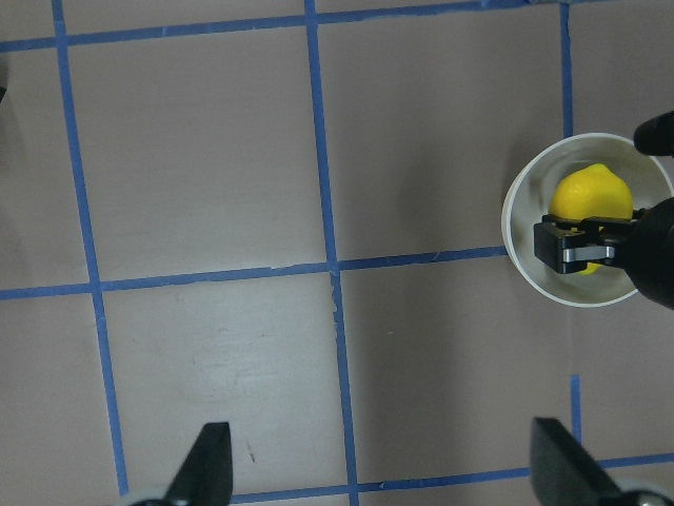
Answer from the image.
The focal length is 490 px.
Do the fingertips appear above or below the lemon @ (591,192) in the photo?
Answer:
Below.
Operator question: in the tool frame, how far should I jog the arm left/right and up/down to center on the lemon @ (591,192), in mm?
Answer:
202 mm right; 83 mm up.
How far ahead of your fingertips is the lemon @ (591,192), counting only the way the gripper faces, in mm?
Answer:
265 mm.
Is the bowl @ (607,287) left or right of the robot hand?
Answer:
Right.
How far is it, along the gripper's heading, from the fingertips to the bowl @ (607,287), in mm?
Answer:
285 mm.
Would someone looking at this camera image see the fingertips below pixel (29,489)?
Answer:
No.
